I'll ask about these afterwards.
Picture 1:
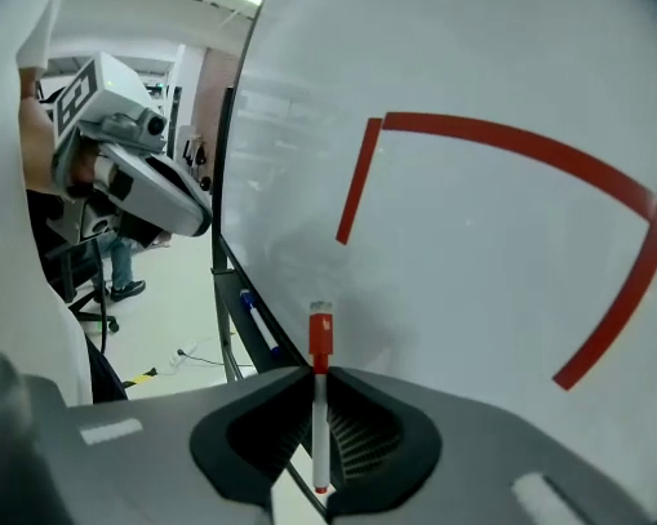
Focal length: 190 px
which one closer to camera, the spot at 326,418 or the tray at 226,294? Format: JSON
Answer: {"value": "spot at 326,418"}
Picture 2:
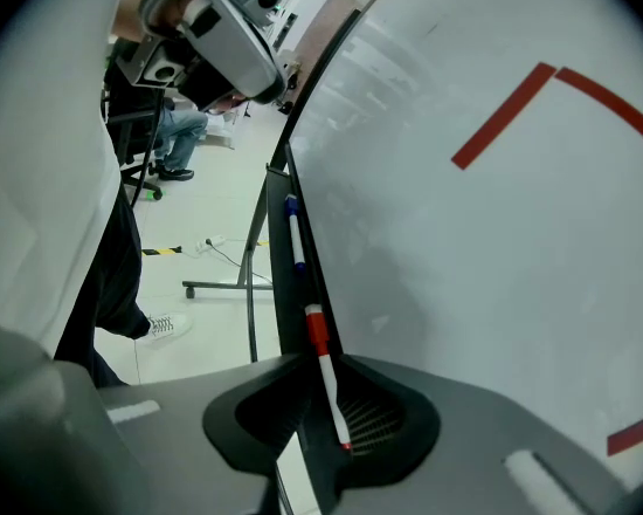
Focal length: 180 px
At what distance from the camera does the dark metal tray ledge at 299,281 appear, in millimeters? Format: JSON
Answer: {"value_mm": 164}
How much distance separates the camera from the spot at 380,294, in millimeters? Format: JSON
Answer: {"value_mm": 105}
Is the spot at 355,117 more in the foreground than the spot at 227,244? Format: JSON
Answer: {"value": true}
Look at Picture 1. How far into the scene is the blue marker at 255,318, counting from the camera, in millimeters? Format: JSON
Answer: {"value_mm": 228}
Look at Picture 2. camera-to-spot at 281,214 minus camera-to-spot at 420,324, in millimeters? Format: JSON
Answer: {"value_mm": 129}
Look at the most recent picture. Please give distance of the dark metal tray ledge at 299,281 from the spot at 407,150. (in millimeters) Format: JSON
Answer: {"value_mm": 136}
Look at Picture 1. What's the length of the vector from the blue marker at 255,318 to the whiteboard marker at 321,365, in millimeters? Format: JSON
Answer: {"value_mm": 146}
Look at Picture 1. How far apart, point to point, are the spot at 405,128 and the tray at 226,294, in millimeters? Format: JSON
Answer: {"value_mm": 279}
